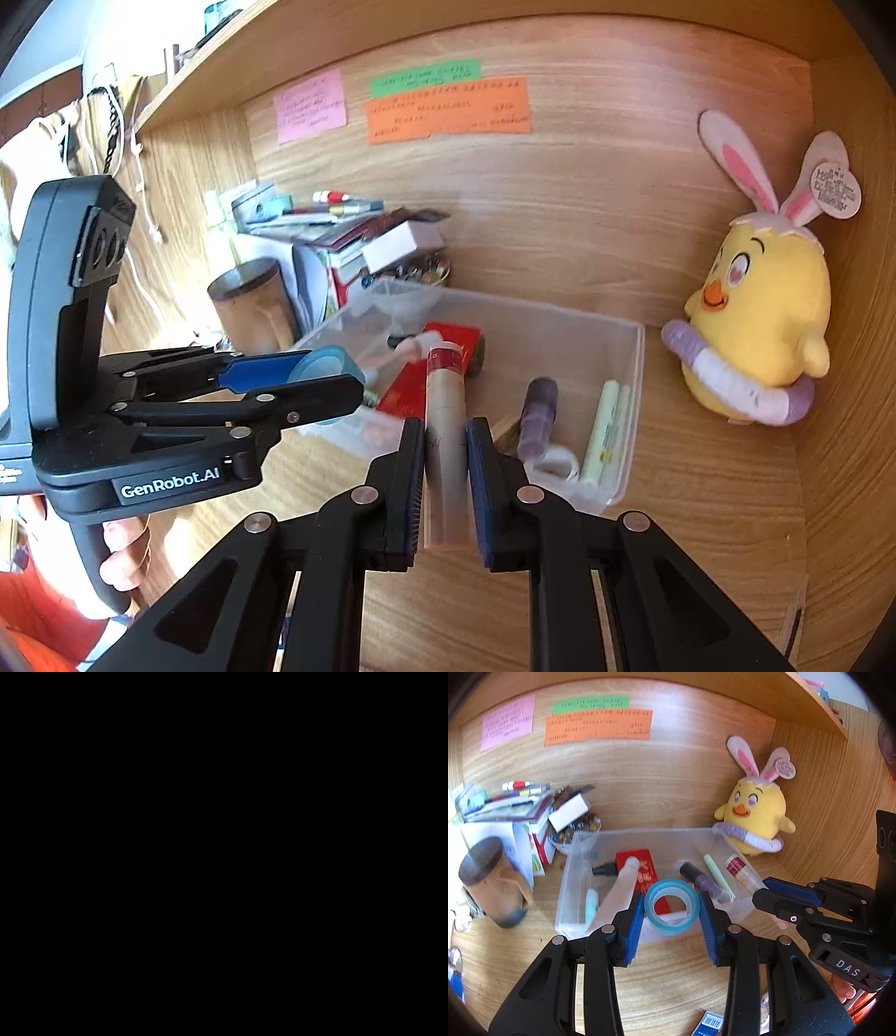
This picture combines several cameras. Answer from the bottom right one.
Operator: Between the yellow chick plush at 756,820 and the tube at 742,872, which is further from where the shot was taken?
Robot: yellow chick plush
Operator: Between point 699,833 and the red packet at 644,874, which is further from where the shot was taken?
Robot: point 699,833
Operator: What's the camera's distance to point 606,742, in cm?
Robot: 25.5
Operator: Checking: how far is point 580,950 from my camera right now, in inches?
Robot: 2.6
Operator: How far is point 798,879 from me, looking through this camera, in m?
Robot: 0.327
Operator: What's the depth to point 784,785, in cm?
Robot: 33.3
